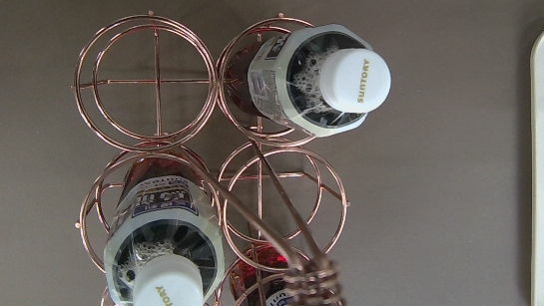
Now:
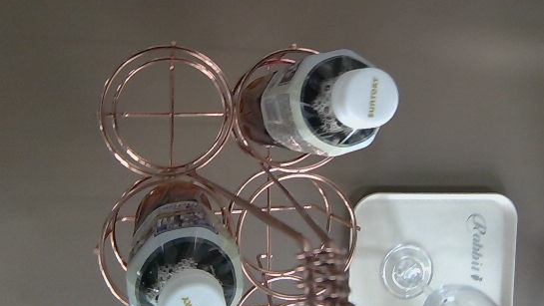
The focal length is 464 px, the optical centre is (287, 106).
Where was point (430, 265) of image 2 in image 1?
out of view
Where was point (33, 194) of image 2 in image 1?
[115, 56]
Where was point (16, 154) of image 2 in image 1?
[89, 5]
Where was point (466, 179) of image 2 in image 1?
out of view
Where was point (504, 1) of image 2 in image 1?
out of view
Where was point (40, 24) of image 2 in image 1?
out of view
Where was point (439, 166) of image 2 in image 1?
out of view
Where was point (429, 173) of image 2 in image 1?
out of view
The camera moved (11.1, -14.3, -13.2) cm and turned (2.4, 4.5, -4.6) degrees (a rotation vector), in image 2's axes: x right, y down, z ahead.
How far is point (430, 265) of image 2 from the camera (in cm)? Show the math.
Match in image 1: out of view, so can't triangulate
Depth by eye ≈ 59.8 cm
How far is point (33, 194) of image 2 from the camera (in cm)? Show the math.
Match in image 1: (115, 56)
Lens distortion: small
With the camera's turn undone = (115, 56) rotated by (-2.4, -4.5, 4.6) degrees = (77, 59)
Shift in y = 59 - 194 = -135 px
Pixels from centre = 59 - 106 = -47 px
Depth = (focal length · move down - pixels from centre · move ahead) / shift = (464 · (-14.3) - (-47) · (-13.2)) / (-135) = (-6635.2 - 620.4) / (-135) = -7255.6 / (-135) = 53.7 cm
